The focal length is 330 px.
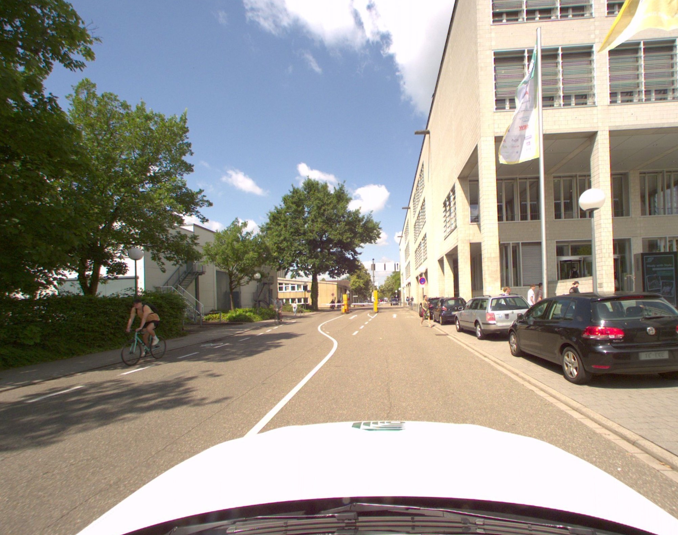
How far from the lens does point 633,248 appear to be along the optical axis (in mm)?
19011

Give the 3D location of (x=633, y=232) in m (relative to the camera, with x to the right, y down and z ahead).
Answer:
(18.62, -2.24, 19.10)

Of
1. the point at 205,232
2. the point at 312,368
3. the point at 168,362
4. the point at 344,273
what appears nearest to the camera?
the point at 312,368

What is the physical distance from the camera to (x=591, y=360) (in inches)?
177

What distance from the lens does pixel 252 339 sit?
46.5 ft

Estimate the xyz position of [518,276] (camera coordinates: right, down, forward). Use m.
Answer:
(11.73, 0.58, 20.29)

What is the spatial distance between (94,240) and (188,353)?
175 inches

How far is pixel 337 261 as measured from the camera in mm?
50155

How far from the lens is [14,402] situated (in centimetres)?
608

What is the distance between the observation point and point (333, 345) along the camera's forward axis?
1083 cm

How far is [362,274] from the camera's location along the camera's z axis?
78.7 meters

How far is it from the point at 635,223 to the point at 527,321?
64.3ft

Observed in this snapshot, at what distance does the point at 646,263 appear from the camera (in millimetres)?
9532

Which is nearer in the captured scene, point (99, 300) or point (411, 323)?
point (99, 300)

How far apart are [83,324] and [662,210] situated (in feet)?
100

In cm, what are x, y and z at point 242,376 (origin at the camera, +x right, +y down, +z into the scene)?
(-193, 220, 677)

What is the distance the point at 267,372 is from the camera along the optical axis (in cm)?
698

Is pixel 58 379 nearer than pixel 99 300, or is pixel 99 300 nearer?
pixel 58 379

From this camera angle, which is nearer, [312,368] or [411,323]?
[312,368]

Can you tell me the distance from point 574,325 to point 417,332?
9.40 metres

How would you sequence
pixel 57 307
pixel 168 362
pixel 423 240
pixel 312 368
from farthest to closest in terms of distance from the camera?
pixel 423 240 → pixel 57 307 → pixel 168 362 → pixel 312 368

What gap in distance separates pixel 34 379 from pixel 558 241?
80.2 ft

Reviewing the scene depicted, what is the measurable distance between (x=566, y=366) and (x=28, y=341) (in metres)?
13.3
